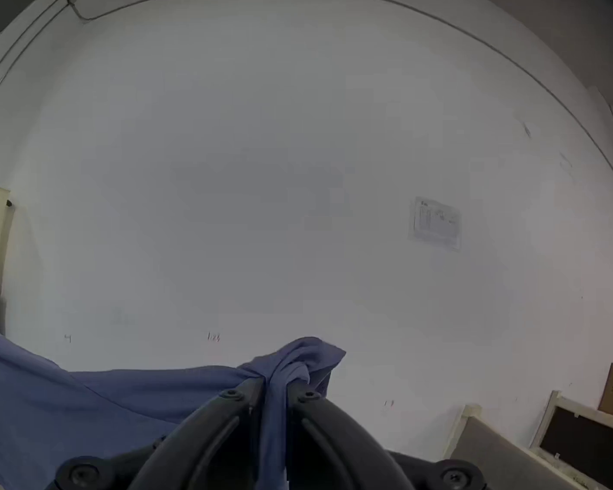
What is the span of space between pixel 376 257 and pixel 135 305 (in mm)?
810

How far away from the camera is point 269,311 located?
706 millimetres

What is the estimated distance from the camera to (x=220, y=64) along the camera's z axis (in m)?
0.84

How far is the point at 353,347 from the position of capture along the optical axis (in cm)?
71.1

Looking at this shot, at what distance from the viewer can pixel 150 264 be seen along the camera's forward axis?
0.69 m

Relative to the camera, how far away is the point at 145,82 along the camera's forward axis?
0.80m

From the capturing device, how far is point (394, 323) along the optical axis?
0.74 m

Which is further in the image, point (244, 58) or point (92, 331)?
point (244, 58)

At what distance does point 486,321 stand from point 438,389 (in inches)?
12.69

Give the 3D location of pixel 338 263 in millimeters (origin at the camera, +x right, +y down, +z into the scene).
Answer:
(99, 56, 751)

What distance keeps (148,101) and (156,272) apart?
735mm

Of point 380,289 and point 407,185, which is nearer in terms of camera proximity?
point 380,289

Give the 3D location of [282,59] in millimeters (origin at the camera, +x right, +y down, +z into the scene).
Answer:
(-77, -799, 869)

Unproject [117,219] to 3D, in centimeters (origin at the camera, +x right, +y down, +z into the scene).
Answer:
(-66.4, -11.0, 70.1)

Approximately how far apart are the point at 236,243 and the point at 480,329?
0.94 m

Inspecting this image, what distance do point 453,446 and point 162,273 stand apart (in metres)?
1.21

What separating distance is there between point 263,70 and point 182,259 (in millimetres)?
817

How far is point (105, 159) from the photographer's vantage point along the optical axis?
0.73 metres

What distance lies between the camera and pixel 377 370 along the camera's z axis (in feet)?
2.31

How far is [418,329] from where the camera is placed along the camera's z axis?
739 mm

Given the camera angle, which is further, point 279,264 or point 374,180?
point 374,180
